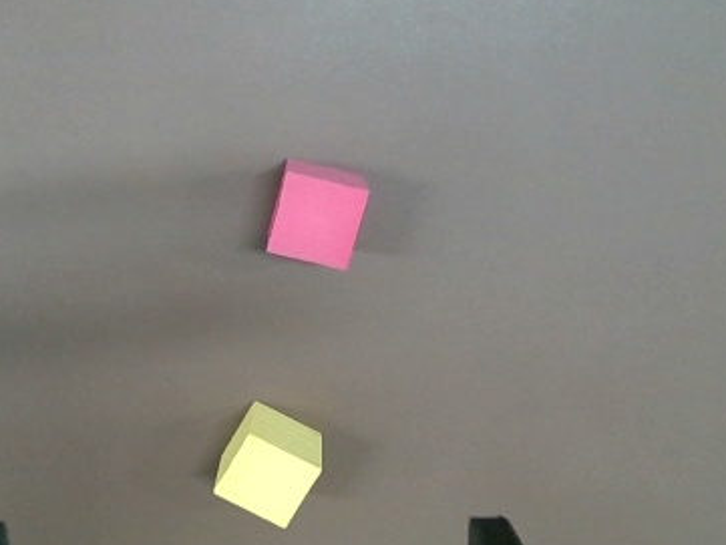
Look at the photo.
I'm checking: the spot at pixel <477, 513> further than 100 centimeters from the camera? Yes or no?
No.

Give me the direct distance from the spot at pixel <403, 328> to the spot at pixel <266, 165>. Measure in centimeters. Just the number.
16.9

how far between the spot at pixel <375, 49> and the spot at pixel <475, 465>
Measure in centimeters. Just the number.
34.9

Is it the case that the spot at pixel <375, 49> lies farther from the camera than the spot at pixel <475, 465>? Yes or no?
No.

